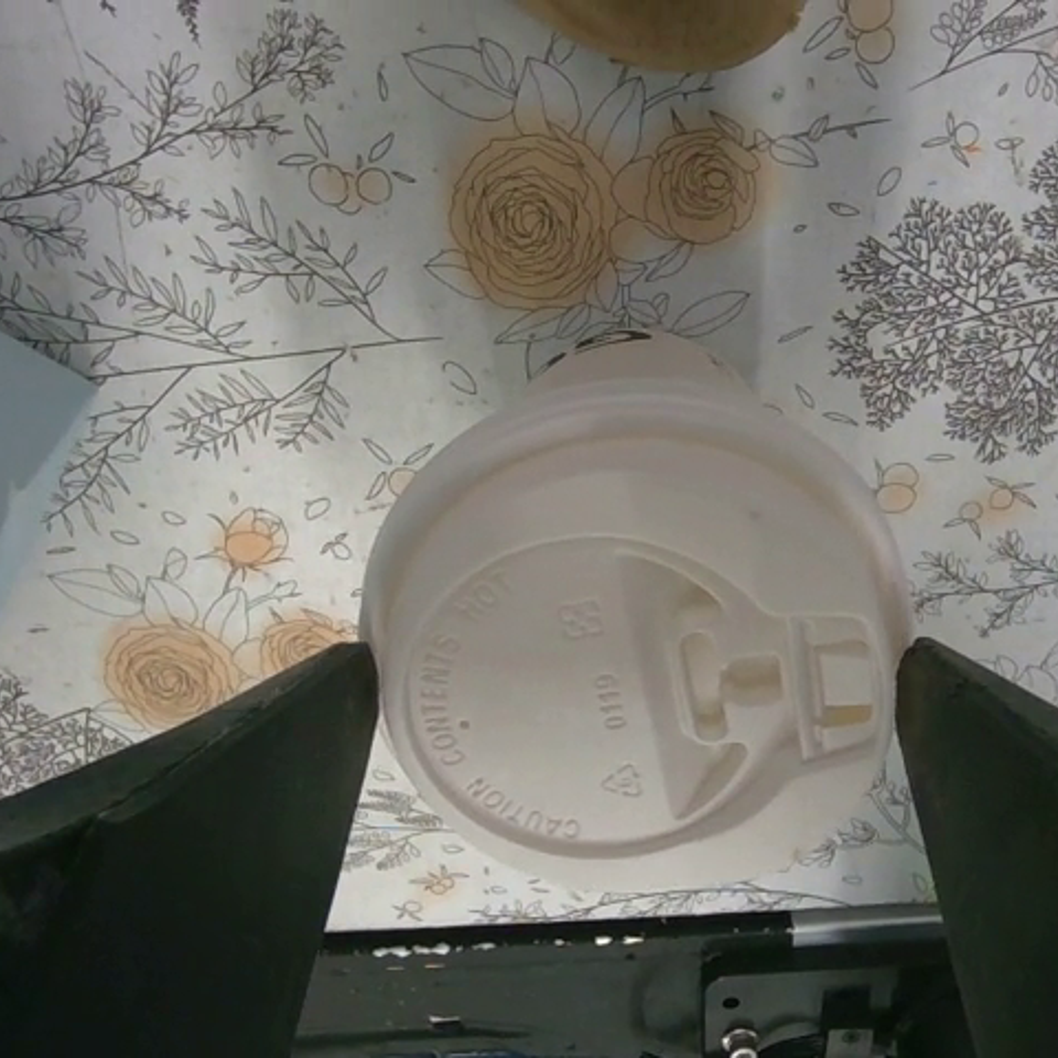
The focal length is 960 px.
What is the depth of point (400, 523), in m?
0.135
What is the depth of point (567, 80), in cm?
21.6
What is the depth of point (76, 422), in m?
0.246
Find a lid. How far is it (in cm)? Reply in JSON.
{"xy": [638, 600], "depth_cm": 12.9}
